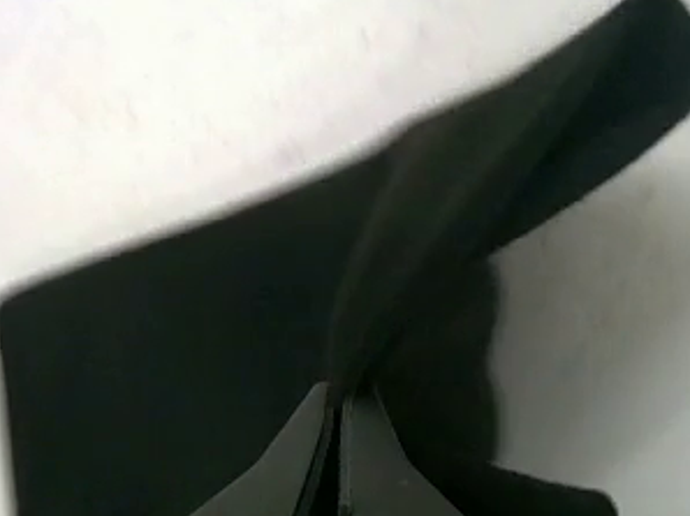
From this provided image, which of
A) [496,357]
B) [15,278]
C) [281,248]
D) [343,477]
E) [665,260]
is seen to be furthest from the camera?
[15,278]

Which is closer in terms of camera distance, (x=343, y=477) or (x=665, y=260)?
(x=343, y=477)

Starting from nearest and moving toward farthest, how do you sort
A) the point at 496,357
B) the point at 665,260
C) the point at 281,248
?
the point at 665,260 → the point at 496,357 → the point at 281,248

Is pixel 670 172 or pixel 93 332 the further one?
pixel 93 332

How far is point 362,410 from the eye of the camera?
12.9cm

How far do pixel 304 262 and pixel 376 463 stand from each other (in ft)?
0.777

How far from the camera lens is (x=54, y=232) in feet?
1.534

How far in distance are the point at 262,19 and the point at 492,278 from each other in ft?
0.499

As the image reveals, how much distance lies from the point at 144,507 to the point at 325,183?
0.528 feet

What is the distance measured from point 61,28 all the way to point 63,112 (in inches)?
1.69

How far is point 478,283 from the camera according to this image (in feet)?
1.012

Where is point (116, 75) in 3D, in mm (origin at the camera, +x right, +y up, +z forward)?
(-108, 87, 438)

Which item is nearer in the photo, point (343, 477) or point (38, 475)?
point (343, 477)

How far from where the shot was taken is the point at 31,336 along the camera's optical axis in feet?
1.466

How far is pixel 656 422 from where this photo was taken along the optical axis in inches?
10.54

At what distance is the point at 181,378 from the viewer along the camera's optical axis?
379mm

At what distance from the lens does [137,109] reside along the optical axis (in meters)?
0.428

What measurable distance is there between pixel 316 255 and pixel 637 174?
0.397ft

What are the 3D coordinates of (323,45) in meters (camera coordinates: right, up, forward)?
(-0.008, 0.082, 0.357)

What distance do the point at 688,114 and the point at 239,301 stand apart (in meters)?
0.185

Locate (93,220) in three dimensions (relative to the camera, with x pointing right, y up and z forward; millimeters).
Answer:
(-122, 18, 446)

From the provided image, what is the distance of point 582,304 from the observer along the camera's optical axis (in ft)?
0.931

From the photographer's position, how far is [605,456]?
10.93 inches
